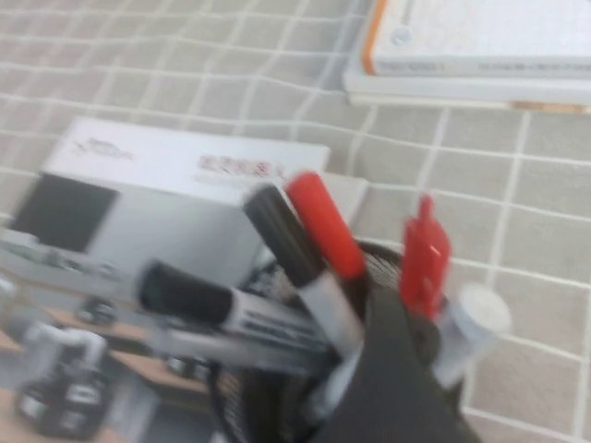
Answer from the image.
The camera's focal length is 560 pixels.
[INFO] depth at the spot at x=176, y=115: 43.2 centimeters
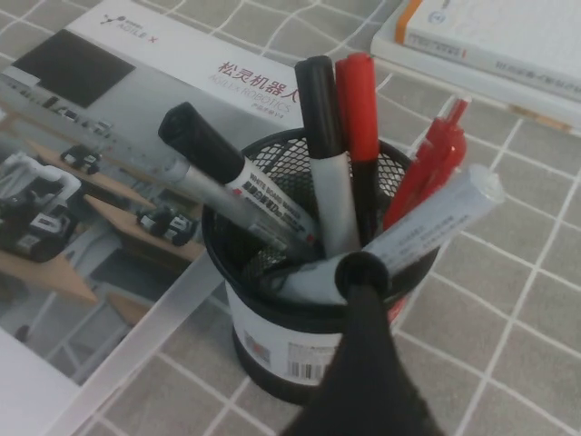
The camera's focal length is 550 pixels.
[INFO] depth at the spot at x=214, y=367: 27.1 centimeters
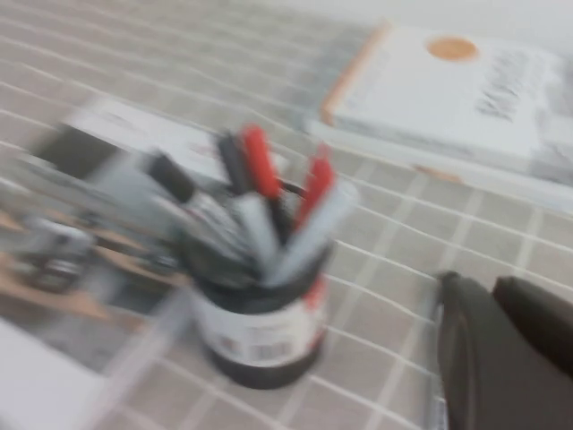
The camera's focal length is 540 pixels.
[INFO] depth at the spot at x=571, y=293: 38.5 centimeters
